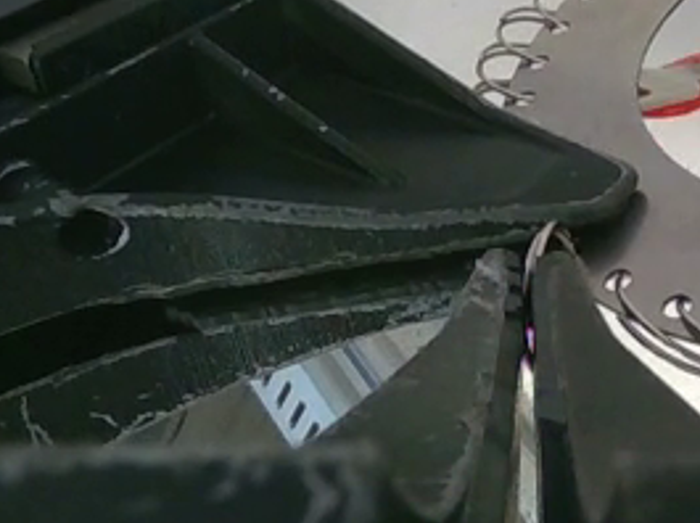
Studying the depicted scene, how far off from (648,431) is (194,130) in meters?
0.121

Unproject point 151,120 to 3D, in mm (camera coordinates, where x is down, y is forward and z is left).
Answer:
(-24, 181, 33)

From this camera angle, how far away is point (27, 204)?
0.511 feet

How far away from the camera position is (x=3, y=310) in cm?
15.9

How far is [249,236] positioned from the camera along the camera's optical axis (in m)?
0.158

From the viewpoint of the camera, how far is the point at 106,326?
0.547 feet

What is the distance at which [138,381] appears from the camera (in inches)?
6.79

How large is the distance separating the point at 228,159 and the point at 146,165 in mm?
14

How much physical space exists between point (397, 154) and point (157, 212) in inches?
1.55

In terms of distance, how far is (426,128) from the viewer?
0.176 meters

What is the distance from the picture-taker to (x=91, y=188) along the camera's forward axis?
176 mm

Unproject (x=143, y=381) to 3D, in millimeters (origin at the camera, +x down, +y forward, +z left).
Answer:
(18, 173, 31)

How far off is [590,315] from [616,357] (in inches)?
0.57

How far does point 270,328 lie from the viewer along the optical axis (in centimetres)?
16.9

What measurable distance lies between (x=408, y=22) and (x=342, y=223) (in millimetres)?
215

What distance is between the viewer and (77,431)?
175 millimetres

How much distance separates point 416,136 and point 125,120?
48mm

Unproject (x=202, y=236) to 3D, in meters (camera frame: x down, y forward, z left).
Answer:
(-0.004, 0.158, 0.021)
